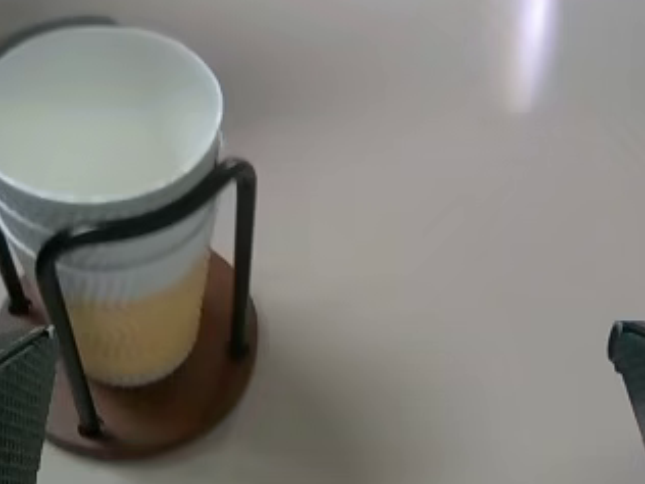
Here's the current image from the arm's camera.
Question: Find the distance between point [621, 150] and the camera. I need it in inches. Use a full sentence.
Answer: Point [621, 150] appears at a camera distance of 15.4 inches.

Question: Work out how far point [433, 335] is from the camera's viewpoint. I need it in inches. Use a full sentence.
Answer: The distance from the camera to point [433, 335] is 12.6 inches.

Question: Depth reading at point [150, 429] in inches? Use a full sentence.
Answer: The distance from the camera to point [150, 429] is 11.0 inches.

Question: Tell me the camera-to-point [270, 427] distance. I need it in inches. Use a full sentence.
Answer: Point [270, 427] has a depth from the camera of 11.4 inches.

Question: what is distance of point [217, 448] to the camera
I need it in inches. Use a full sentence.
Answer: Point [217, 448] sits 11.2 inches from the camera.

